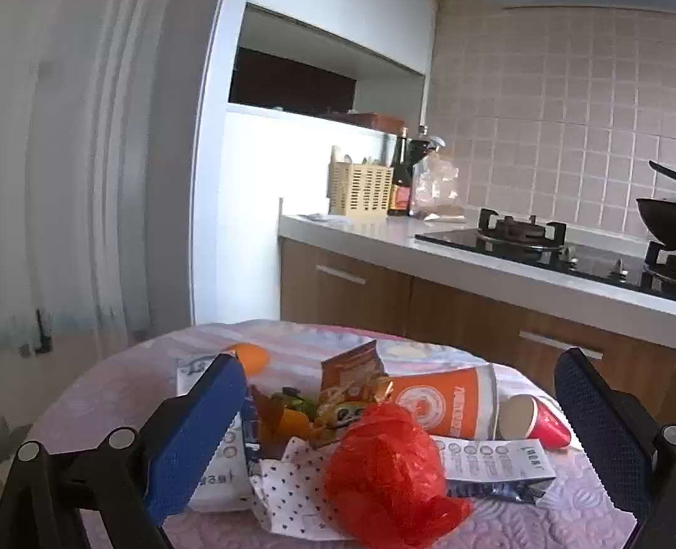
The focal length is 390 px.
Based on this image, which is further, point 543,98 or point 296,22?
point 543,98

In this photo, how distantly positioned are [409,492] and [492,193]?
1.120m

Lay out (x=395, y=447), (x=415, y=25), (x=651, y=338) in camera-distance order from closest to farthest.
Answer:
(x=395, y=447)
(x=651, y=338)
(x=415, y=25)

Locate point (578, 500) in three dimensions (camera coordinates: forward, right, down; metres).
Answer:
(0.251, 0.201, 0.209)

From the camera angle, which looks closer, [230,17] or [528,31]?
[230,17]

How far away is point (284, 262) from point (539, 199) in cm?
76.9

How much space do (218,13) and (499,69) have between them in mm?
884

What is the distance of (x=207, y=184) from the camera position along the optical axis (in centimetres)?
78.8

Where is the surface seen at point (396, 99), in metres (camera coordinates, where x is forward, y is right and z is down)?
(1.327, 0.202, -0.650)

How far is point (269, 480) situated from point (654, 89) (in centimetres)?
122.2

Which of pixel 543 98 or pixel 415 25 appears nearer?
pixel 543 98

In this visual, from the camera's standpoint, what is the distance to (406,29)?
1.085 m

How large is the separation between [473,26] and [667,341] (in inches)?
46.54

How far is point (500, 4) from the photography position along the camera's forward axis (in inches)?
38.34

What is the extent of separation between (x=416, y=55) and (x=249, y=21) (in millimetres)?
620

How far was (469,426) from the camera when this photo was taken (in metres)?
0.315

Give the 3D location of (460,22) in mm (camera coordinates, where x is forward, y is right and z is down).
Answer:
(1107, 403, -890)

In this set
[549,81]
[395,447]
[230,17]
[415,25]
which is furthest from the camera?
[415,25]

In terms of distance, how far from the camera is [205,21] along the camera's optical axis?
0.693 meters

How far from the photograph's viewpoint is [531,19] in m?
0.927

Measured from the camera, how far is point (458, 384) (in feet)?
1.116

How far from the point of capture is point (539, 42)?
93.1 centimetres

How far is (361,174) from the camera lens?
1009 millimetres
